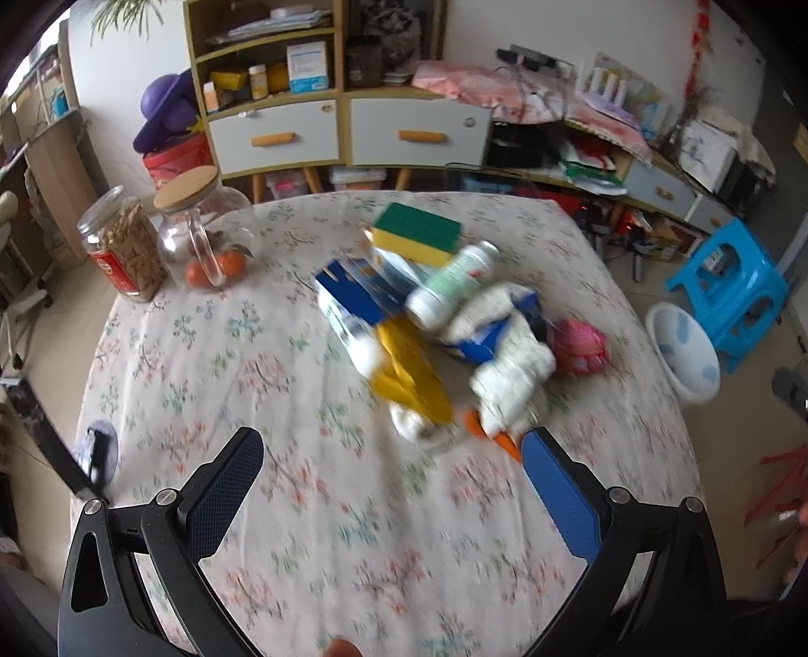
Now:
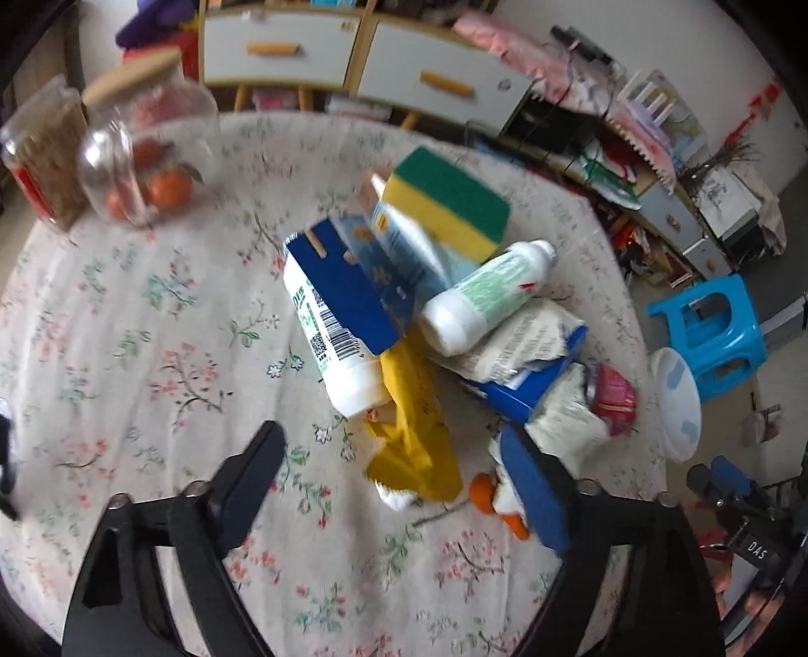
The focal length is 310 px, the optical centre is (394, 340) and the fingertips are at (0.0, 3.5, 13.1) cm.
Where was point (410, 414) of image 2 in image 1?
[398, 357]
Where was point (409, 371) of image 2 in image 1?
[395, 335]
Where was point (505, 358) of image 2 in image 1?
[467, 322]
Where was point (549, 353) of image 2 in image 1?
[499, 312]
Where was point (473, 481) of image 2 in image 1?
[468, 416]
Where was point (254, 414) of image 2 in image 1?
[309, 389]
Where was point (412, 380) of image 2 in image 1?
[398, 340]
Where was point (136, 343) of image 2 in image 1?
[224, 360]
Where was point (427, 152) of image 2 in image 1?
[399, 204]
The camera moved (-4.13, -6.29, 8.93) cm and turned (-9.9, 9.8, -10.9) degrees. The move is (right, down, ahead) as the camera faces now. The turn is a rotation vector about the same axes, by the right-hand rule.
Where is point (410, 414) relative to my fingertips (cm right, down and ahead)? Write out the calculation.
In image 1: (398, 357)
Lens distortion: small
With the camera's turn undone = (398, 357) rotated by (9.9, -9.8, 10.9) degrees = (346, 299)
Shift in y = 299 - 414 = -115 px
Pixels from centre = 299 - 340 = -41 px
Depth = (focal length * move down - pixels from centre * move ahead) / shift = (310 * (-6.29) - (-41) * 8.93) / (-115) = (-1949.9 - (-366.13)) / (-115) = -1583.77 / (-115) = 13.8 cm
Right of the camera = (x - centre x) * depth / focal length = (410 - 394) * 13.8 / 310 = 0.7 cm
Down from the camera = (y - centre y) * depth / focal length = (414 - 340) * 13.8 / 310 = 3.3 cm
Offset = (right, down, depth) - fingertips = (0.7, 3.3, 13.8) - (0.0, 3.5, 13.1) = (0.7, -0.2, 0.7) cm
Is that point where the fingertips would close? maybe
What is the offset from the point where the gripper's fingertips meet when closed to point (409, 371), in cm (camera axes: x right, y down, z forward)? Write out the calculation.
In image 1: (395, 335)
Lens distortion: small
With the camera's turn undone = (395, 335) rotated by (9.9, -9.8, 10.9) degrees = (347, 276)
Shift in y = 276 - 371 = -95 px
Pixels from centre = 276 - 340 = -64 px
Depth = (focal length * move down - pixels from centre * move ahead) / shift = (310 * (-6.29) - (-64) * 8.93) / (-95) = (-1949.9 - (-571.52)) / (-95) = -1378.38 / (-95) = 14.5 cm
Right of the camera = (x - centre x) * depth / focal length = (409 - 394) * 14.5 / 310 = 0.7 cm
Down from the camera = (y - centre y) * depth / focal length = (371 - 340) * 14.5 / 310 = 1.4 cm
Offset = (right, down, depth) - fingertips = (0.7, 1.4, 14.5) - (0.0, 3.5, 13.1) = (0.7, -2.1, 1.4) cm
Is that point where the fingertips would close? no
